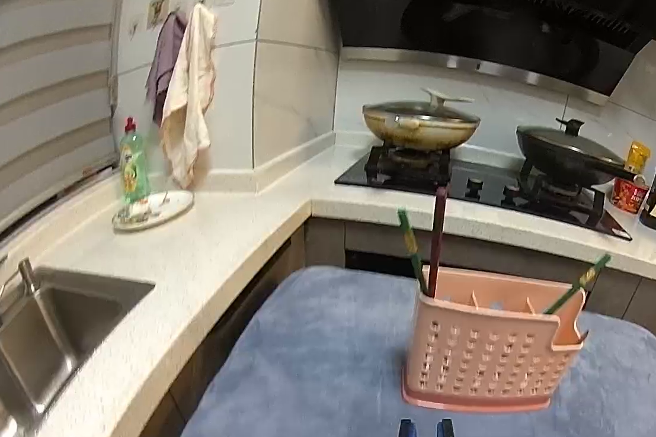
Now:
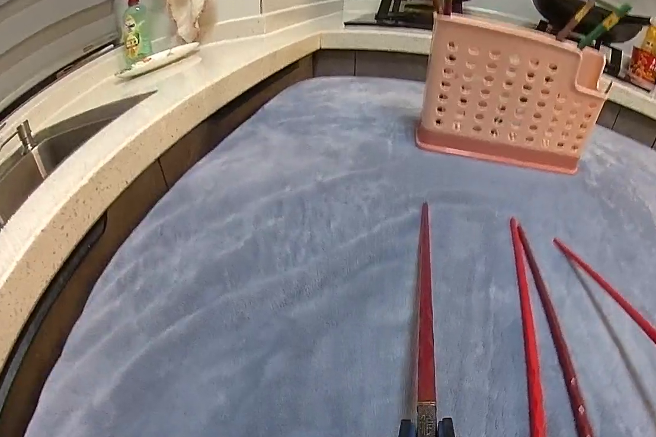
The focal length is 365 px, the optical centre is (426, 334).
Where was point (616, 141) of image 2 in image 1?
[594, 329]
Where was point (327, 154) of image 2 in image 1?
[323, 414]
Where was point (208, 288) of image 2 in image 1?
out of view
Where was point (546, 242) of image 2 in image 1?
out of view
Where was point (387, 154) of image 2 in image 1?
[377, 417]
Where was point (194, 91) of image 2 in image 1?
[191, 311]
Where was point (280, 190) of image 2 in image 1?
out of view
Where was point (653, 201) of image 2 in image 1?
[620, 414]
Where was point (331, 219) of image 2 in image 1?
out of view
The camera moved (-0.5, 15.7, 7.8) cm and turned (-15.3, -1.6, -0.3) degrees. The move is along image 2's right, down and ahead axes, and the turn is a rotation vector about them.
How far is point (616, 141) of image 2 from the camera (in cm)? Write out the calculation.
Same point in image 1: (594, 329)
Lens distortion: too large to triangulate
Depth by eye ≈ 47.4 cm
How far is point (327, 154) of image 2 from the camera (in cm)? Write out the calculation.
Same point in image 1: (323, 414)
Lens distortion: too large to triangulate
Depth by eye ≈ 31.3 cm
